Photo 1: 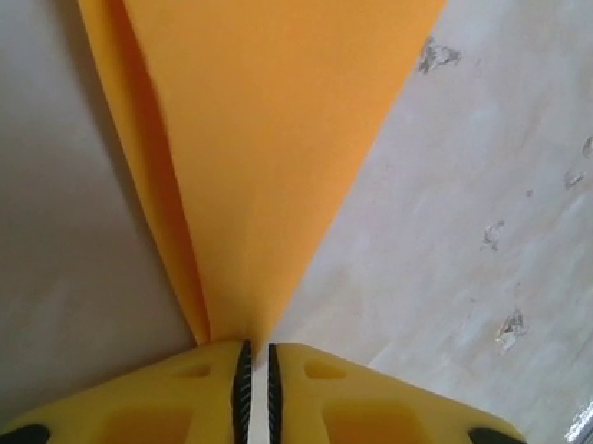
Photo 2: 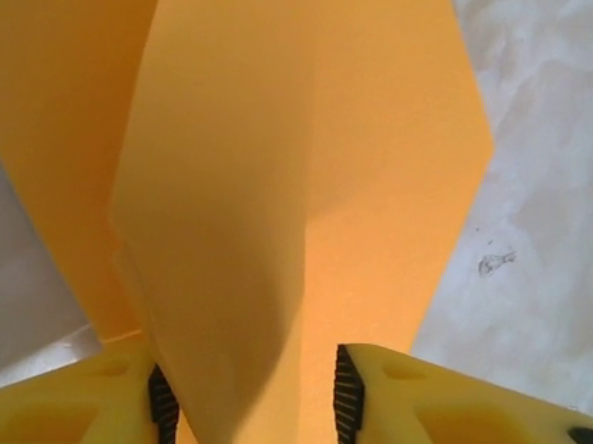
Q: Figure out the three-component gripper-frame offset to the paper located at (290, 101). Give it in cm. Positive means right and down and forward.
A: (0.6, -3.8, 2.4)
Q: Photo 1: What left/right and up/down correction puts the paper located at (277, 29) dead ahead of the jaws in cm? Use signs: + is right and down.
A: (0.3, -5.4)
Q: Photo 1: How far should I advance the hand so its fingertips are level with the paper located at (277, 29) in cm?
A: 1.0
